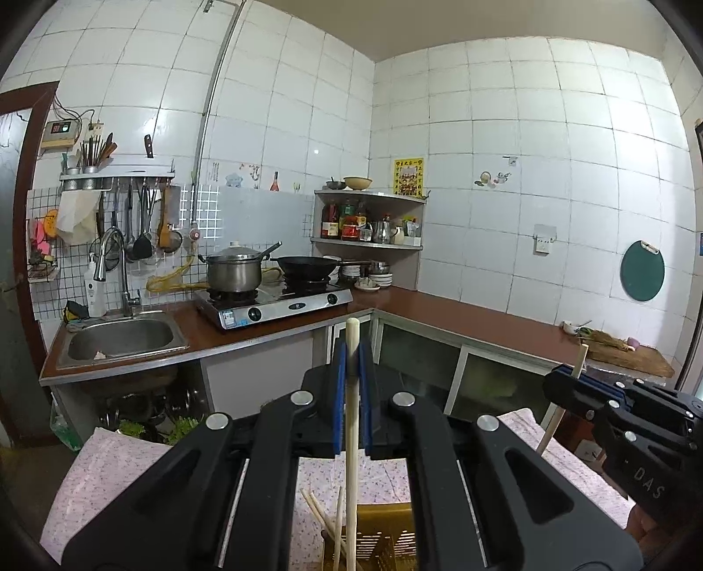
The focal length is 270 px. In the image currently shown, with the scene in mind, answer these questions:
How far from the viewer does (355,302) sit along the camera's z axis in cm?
149.7

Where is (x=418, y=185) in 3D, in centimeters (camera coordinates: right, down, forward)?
(47.2, -67.2, 180.5)

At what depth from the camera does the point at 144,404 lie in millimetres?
821

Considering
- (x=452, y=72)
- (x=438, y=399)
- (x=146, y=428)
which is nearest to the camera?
(x=146, y=428)

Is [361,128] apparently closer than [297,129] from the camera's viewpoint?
No

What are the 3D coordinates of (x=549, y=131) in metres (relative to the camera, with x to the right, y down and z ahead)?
(1.200, -0.900, 1.123)

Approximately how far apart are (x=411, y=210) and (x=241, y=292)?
50.31 inches

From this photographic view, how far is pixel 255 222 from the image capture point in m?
1.460

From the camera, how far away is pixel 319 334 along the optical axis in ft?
4.059

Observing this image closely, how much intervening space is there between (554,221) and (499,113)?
2.539ft

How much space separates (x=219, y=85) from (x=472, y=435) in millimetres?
1666

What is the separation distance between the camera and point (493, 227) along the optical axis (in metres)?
1.486

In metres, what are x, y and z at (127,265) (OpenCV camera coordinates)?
(-0.996, -0.068, 0.899)

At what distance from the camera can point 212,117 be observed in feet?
3.617

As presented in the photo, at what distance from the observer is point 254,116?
1284mm

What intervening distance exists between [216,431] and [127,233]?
125.0 cm

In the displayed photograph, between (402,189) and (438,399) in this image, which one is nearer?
(438,399)

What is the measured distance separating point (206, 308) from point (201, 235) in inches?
17.19

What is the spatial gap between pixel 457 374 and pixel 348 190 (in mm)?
1227

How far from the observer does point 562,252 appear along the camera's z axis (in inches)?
47.40

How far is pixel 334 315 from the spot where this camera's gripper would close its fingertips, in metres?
1.137

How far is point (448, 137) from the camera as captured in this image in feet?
5.230

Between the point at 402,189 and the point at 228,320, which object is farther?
the point at 402,189

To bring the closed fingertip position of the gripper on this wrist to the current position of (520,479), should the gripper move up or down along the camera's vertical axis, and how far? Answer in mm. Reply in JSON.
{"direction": "down", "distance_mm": 19}

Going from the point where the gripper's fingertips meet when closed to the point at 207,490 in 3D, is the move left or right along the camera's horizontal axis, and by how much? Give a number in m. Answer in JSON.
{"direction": "left", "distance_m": 0.033}

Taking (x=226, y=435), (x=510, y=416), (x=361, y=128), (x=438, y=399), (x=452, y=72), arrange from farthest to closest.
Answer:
(x=361, y=128) > (x=452, y=72) > (x=438, y=399) > (x=510, y=416) > (x=226, y=435)

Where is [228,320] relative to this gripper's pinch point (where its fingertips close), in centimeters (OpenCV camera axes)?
(-44.4, 11.0, 77.4)
